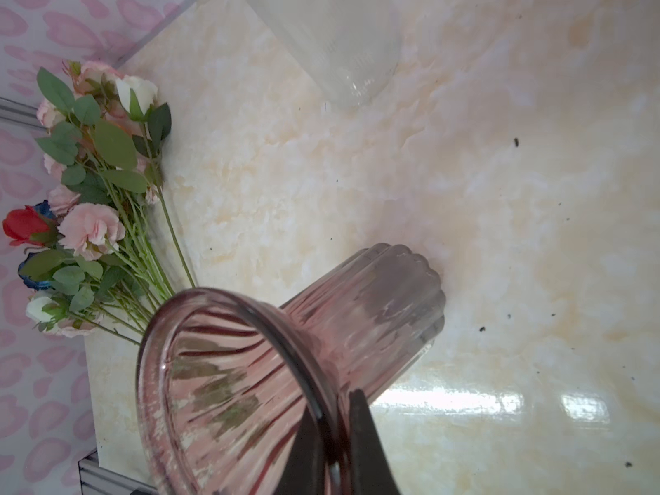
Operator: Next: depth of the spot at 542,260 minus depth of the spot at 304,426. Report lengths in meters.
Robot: 0.149 m
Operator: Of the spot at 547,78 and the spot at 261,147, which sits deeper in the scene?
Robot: the spot at 261,147
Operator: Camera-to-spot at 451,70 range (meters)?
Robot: 0.251 m
